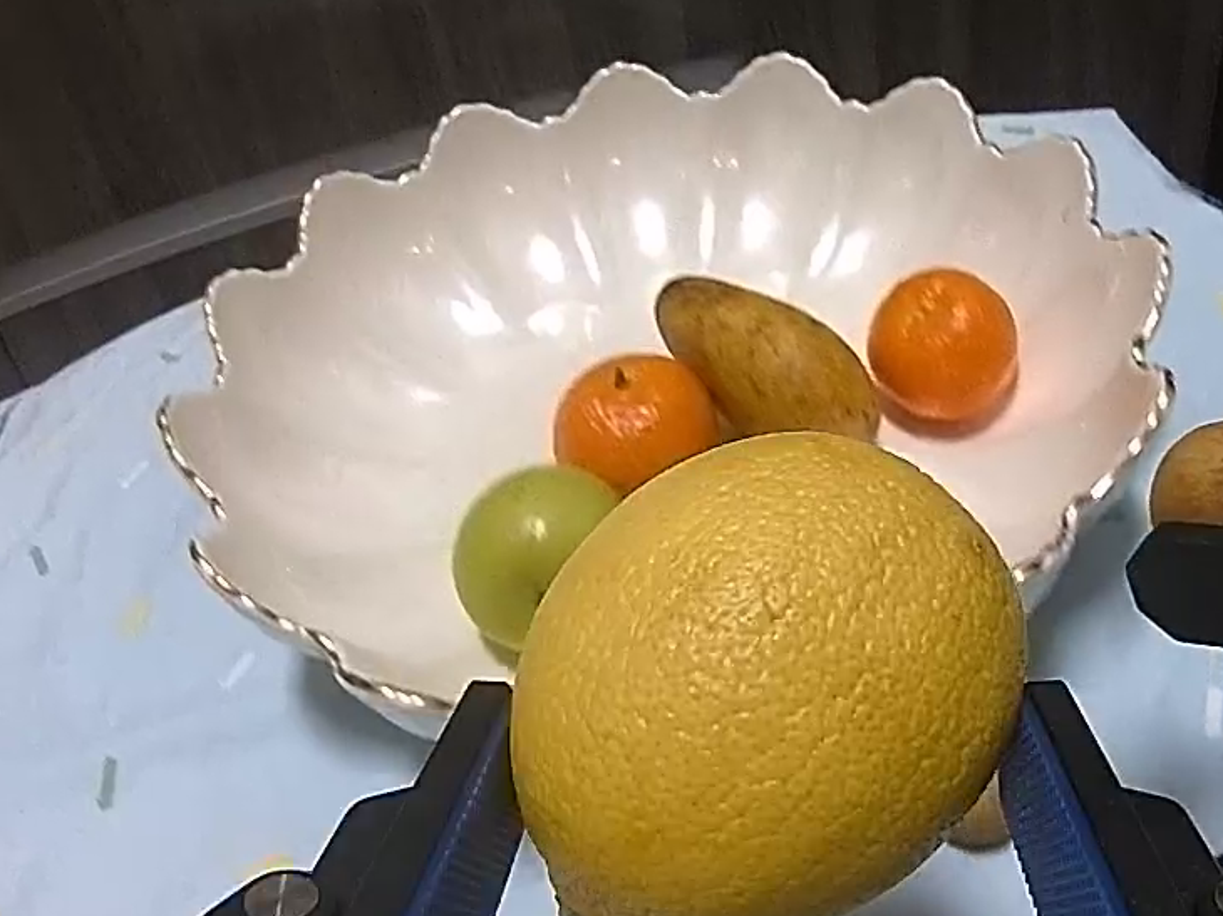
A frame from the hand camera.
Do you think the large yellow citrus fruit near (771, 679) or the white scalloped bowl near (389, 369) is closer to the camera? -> large yellow citrus fruit
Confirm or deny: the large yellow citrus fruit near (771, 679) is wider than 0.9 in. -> yes
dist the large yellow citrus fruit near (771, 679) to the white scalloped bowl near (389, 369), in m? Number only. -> 0.276
